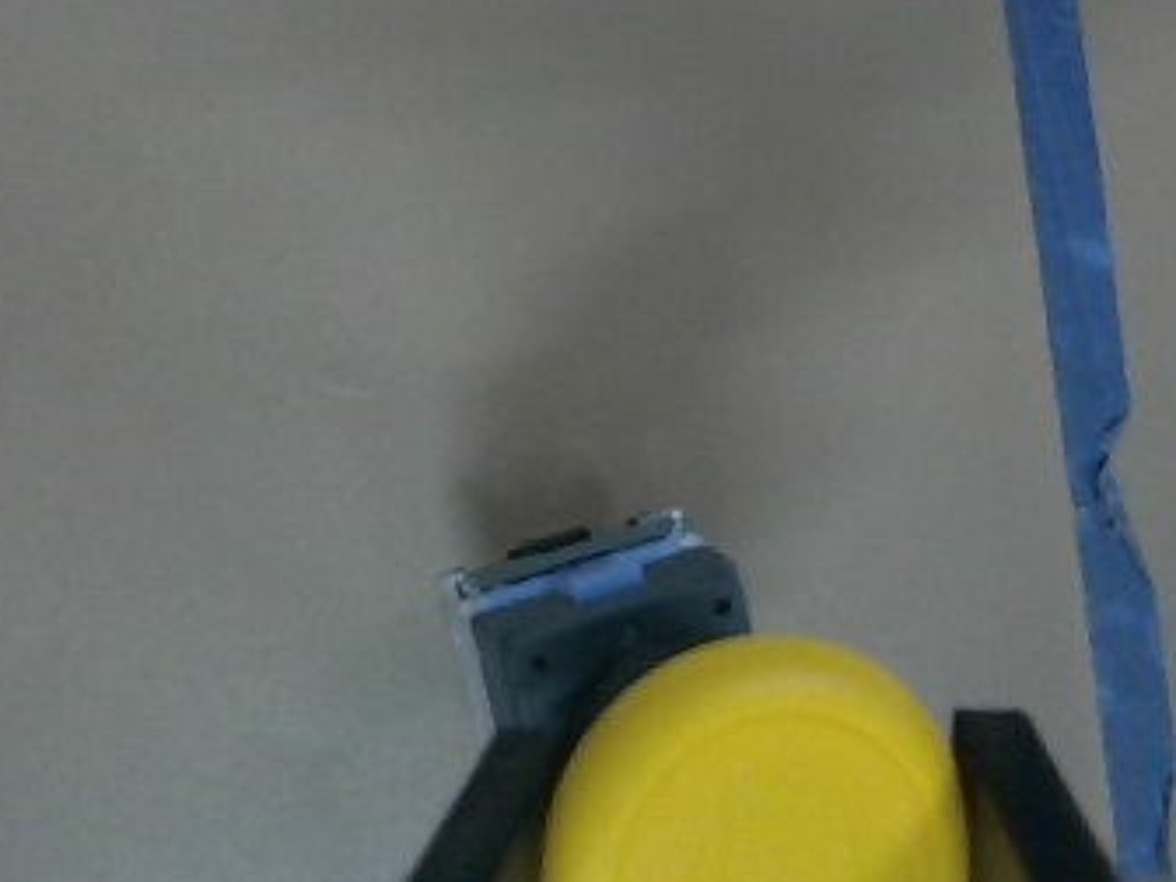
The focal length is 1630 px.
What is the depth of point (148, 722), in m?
0.214
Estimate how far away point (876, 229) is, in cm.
21.4
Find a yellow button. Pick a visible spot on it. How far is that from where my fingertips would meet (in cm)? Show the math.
Where the fingertips would meet: pixel (746, 817), depth ~ 16.0 cm
Yellow button: pixel (754, 862), depth ~ 13.9 cm
Forward = object depth - fingertip depth = 13.9 - 16.0 = -2.1 cm
Right of the fingertips ~ -0.1 cm
Down from the fingertips ~ -0.4 cm
Total distance = sqrt(forward**2 + right**2 + down**2) = sqrt((-2.1)**2 + (-0.1)**2 + (-0.4)**2) = 2.1 cm
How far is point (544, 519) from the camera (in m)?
0.215
